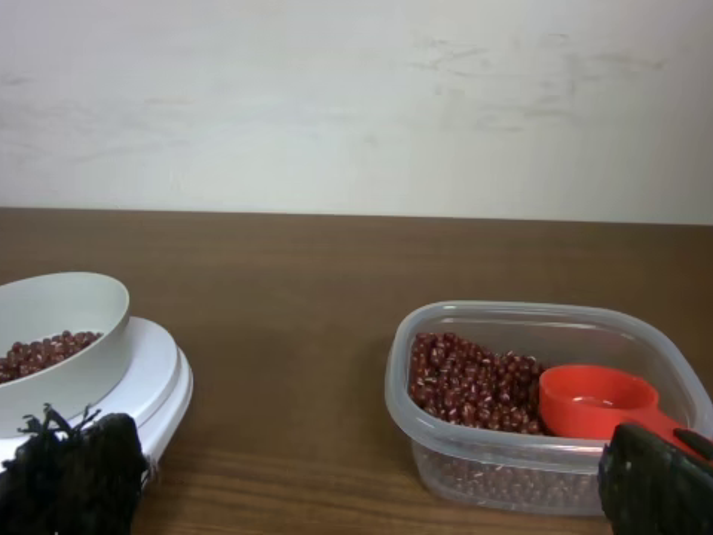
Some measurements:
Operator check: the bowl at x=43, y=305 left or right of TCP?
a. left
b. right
a
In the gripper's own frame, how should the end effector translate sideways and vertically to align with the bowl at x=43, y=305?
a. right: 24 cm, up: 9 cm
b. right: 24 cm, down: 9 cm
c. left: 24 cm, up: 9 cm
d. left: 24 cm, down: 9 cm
d
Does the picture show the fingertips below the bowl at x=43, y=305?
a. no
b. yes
b
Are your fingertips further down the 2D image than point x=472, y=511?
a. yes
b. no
b
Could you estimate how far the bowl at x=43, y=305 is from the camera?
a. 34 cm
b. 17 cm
a
